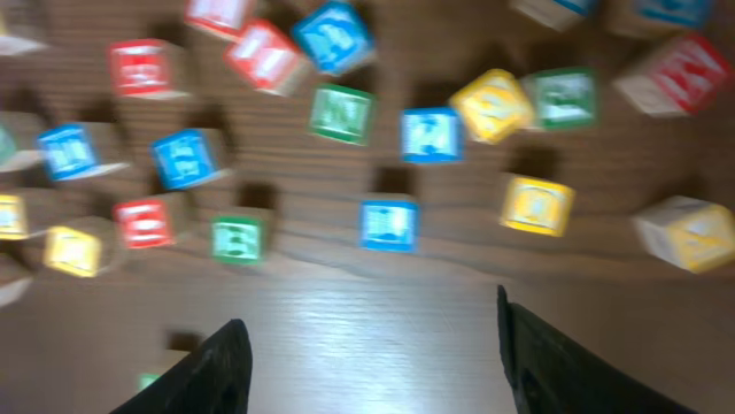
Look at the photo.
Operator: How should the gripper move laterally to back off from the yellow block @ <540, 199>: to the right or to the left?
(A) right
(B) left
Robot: (B) left
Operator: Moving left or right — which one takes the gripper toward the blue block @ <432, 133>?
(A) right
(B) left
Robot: (A) right
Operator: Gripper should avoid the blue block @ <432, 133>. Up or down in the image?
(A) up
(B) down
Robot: (B) down
